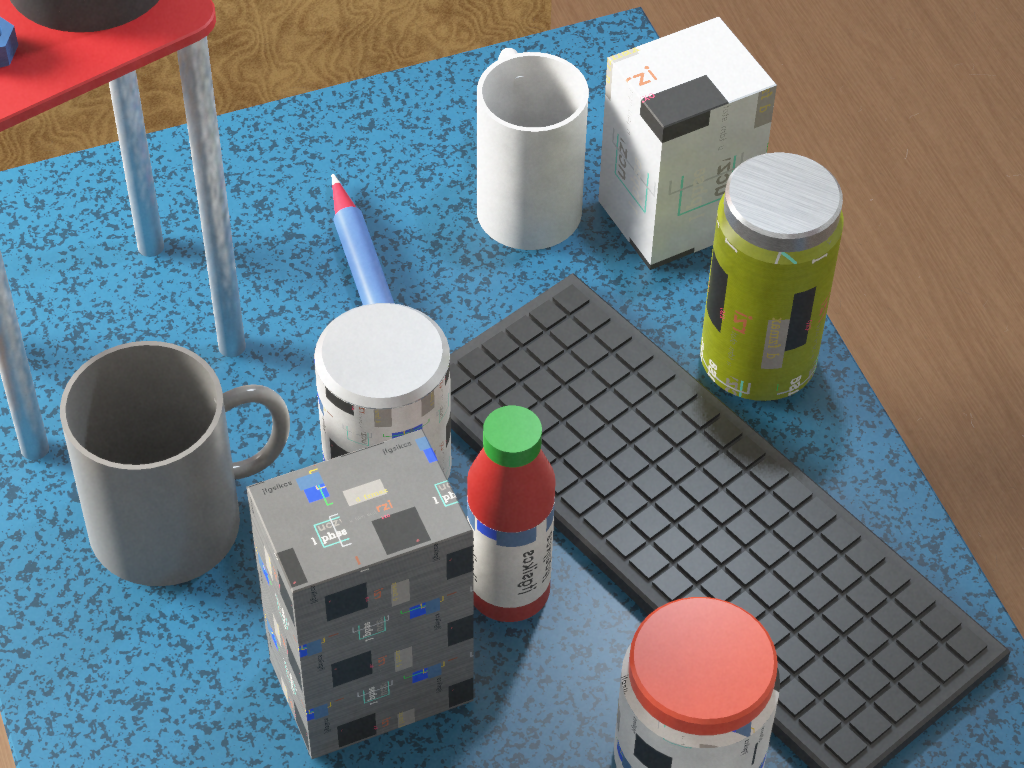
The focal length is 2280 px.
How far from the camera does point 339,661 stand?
3.763 feet

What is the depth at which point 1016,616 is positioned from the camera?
2.256 metres

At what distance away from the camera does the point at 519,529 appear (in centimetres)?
119.5

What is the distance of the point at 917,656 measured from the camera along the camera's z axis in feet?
4.057

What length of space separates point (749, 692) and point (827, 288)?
0.917 ft

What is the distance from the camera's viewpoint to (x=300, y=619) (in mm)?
1103

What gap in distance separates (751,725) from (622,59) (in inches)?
17.03

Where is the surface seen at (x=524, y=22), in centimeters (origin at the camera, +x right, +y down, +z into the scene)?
(1.0, -28.8, 181.3)

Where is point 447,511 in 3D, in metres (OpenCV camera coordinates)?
(-0.032, 0.062, 1.112)

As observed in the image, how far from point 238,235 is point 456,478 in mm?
234

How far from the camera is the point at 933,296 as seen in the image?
2.510 metres

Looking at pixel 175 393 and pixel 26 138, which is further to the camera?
pixel 26 138

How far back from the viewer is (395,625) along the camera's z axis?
1.142 meters

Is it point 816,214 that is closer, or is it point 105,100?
point 816,214

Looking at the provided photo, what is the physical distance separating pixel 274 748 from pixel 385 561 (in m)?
0.176

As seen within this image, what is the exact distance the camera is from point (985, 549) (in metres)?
2.305

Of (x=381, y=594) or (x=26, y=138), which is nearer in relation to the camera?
(x=381, y=594)

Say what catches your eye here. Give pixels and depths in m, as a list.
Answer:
- jar (697, 689): 1.123 m
- mug (526, 160): 1.371 m
